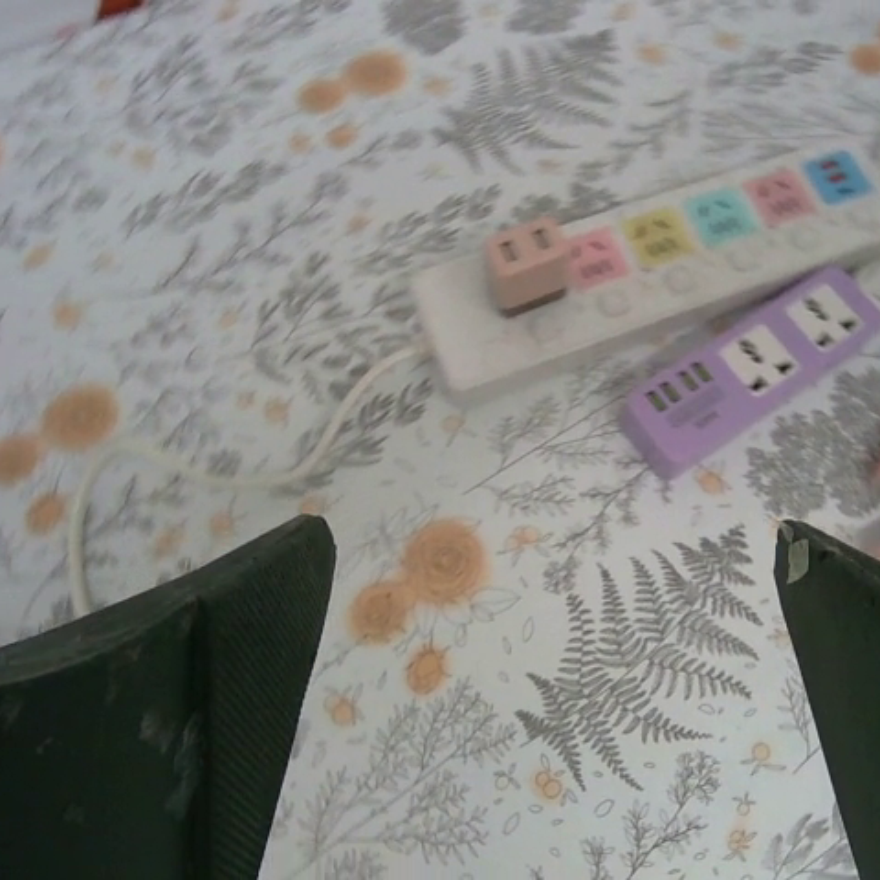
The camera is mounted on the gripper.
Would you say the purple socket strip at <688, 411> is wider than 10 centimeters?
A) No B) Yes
A) No
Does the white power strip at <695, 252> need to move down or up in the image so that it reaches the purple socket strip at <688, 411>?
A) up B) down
B) down
